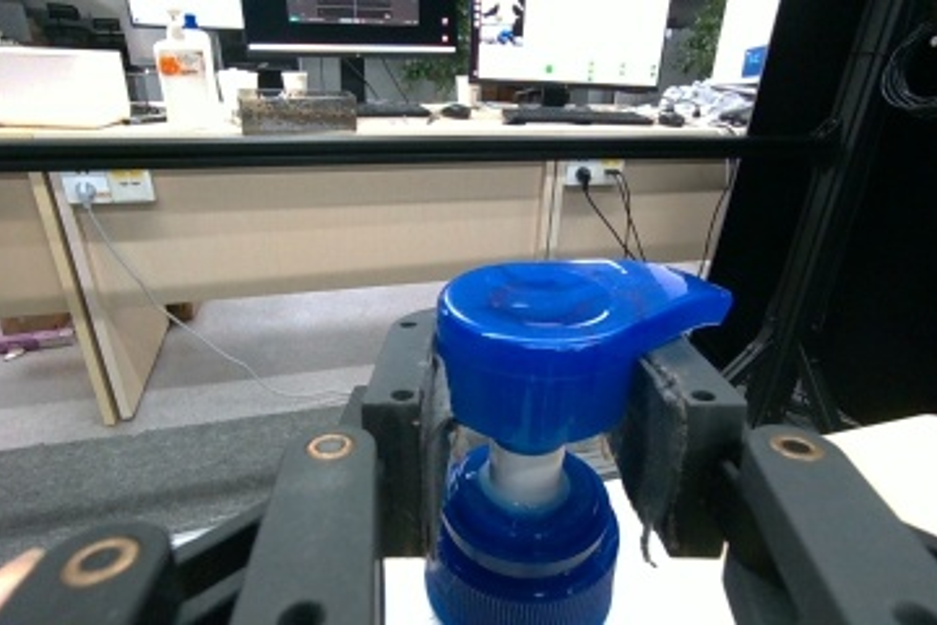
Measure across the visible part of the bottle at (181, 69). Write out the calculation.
True span ≈ 10.2 cm
Opposite edges: (160, 73), (209, 65)
Span in pixels = √((209 − 160)² + (73 − 65)²) = 50 px
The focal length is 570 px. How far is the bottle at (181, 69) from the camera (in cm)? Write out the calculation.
Depth = focal length × true span ÷ span in pixels = 570 × 10.2 ÷ 50 = 116.3 cm
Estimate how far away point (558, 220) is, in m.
1.644
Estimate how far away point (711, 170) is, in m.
1.722
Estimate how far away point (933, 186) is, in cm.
111.2
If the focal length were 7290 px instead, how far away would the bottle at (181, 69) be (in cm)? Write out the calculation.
Depth = focal length × true span ÷ span in pixels = 7290 × 10.2 ÷ 50 = 1487.2 cm
